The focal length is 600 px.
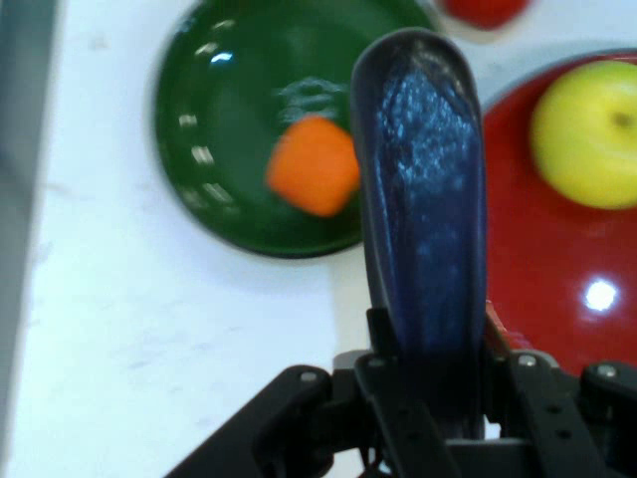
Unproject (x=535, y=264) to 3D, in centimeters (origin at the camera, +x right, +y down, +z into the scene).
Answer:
(14.2, 1.7, 39.6)

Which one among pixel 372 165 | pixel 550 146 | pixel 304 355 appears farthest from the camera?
pixel 304 355

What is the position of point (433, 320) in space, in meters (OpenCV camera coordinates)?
(0.030, 0.021, 0.158)

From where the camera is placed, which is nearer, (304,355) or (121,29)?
(304,355)

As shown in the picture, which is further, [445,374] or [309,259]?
[309,259]

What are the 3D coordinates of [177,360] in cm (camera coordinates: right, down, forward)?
(-10.4, 9.0, 44.3)

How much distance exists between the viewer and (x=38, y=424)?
45.8 centimetres

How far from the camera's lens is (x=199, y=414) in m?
0.431

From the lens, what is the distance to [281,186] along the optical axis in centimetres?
39.3

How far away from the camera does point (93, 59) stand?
50.8 cm

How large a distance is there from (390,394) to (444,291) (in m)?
0.045

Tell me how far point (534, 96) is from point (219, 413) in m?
0.300

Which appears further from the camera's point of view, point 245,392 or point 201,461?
point 245,392

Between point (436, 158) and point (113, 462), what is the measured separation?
38.3cm

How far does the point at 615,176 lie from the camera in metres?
0.336

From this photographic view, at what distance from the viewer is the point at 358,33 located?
0.440m

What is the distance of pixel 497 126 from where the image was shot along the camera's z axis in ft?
1.270

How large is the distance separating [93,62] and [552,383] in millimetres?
485

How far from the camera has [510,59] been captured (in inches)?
16.80

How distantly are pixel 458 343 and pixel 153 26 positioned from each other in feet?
1.418

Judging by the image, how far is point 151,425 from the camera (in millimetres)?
438

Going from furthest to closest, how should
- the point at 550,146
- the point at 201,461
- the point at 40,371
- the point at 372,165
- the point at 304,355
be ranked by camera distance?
the point at 40,371
the point at 304,355
the point at 550,146
the point at 372,165
the point at 201,461

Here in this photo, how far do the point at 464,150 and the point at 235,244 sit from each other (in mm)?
279
